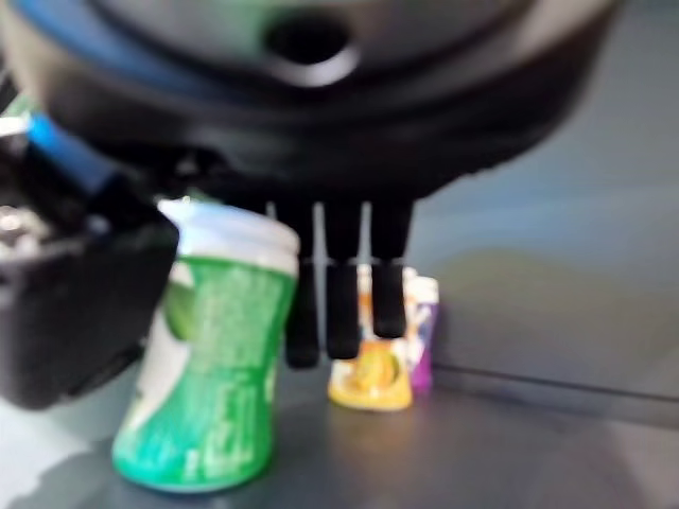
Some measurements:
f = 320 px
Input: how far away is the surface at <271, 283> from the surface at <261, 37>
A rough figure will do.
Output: ~6 cm.
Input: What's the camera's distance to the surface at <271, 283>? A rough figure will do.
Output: ~9 cm.
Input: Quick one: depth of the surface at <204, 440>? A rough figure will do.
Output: ~9 cm.
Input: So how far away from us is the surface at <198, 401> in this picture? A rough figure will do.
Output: ~9 cm.
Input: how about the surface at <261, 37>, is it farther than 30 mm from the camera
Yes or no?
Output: Yes.
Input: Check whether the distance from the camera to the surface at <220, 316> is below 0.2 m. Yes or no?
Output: Yes.
